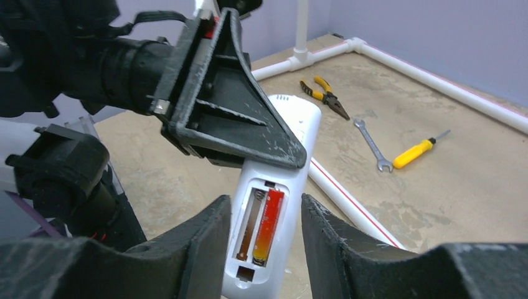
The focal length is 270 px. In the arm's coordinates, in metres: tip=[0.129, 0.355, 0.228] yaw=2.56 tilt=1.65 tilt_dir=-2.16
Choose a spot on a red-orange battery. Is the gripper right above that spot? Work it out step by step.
Red-orange battery: pixel (276, 194)
Going straight down, the gripper lands at: (269, 226)
Gap right in the picture ≈ 0.005 m
Gap up in the picture ≈ 0.016 m
Picture right, in the arm's axes = (cos(yaw), sin(yaw)) = (cos(2.56), sin(2.56)) = (-0.836, 0.549)
Picture up, in the arm's axes = (-sin(yaw), cos(yaw)) = (-0.549, -0.836)
Move = gap right · picture right + gap up · picture up = 0.005 · (-0.836, 0.549) + 0.016 · (-0.549, -0.836) = (-0.013, -0.011) m
New position = tip + move = (0.129, 0.355) + (-0.013, -0.011) = (0.116, 0.344) m
Distance to move = √((-0.013)² + (-0.011)²) = 0.017 m
Lined up (within 0.02 m)? 0.017 < 0.02, so yes
